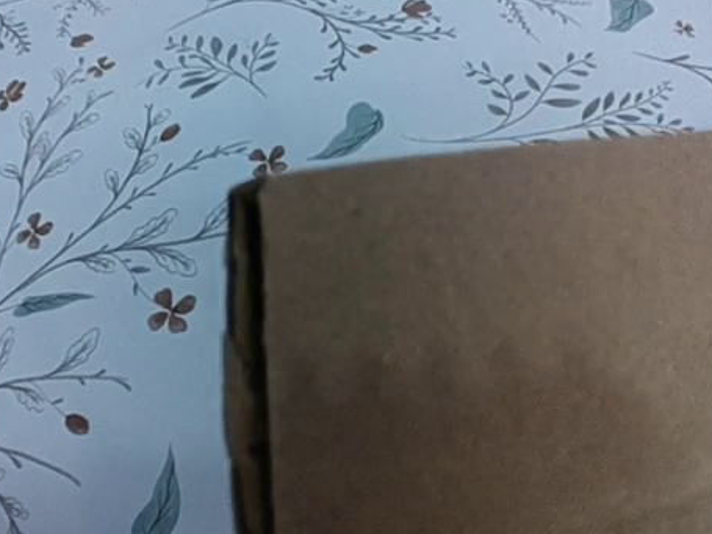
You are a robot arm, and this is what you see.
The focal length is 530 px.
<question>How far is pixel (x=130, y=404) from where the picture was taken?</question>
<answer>0.131 m</answer>
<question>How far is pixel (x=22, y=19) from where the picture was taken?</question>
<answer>0.211 m</answer>
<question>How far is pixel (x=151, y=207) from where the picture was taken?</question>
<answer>0.157 m</answer>
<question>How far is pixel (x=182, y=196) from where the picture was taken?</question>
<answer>0.158 m</answer>
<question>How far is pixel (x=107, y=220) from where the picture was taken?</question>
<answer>0.156 m</answer>
